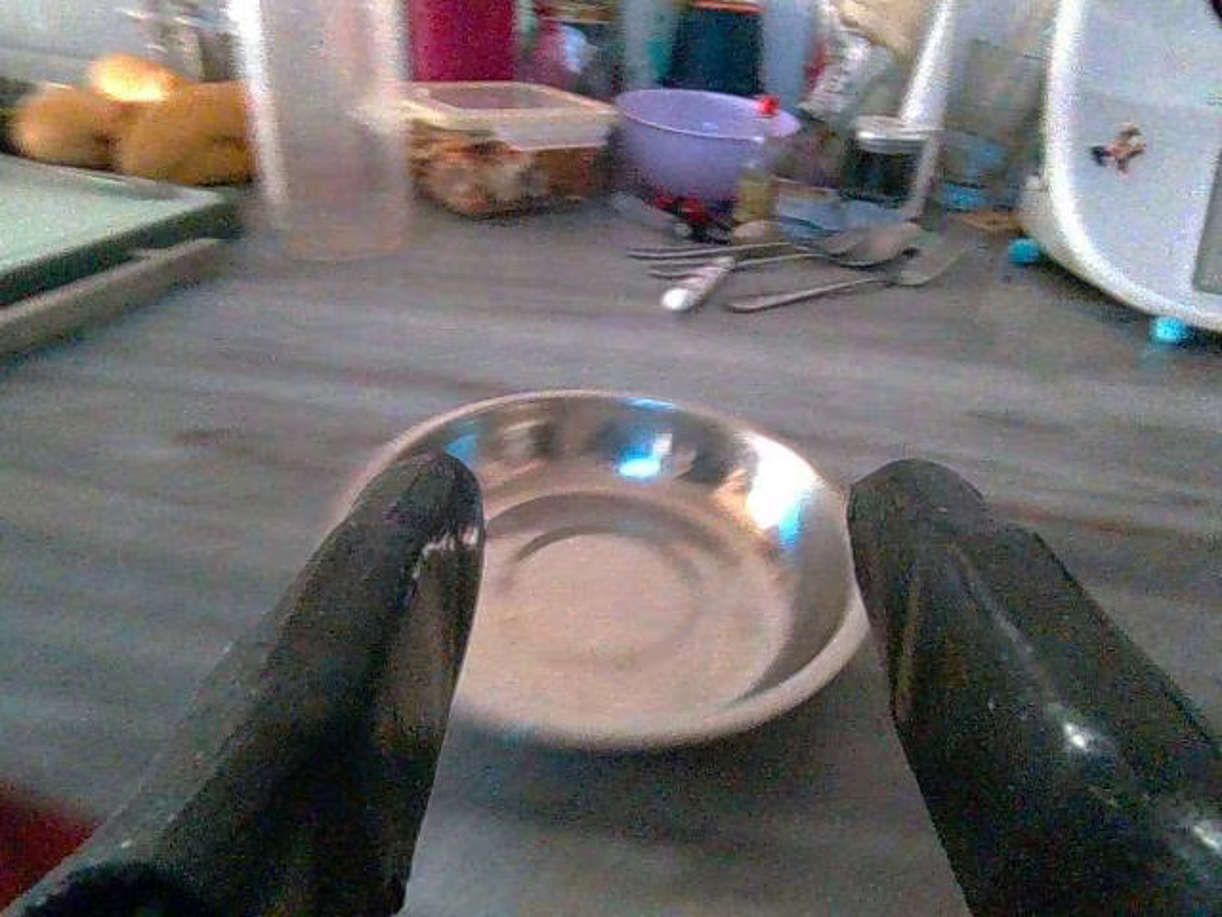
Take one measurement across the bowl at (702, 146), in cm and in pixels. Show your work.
True size: about 9.4 cm
Edge pixels: (623, 146), (757, 146)
Size in pixels = 757 - 623 = 134 px
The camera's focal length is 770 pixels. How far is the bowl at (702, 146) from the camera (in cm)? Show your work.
Distance = focal length * true size / size in pixels = 770 * 9.4 / 134 = 54.0 cm
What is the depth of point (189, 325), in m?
0.338
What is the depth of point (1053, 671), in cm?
6.0
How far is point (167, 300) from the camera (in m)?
0.358
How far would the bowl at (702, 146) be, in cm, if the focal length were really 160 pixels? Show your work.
Distance = focal length * true size / size in pixels = 160 * 9.4 / 134 = 11.2 cm
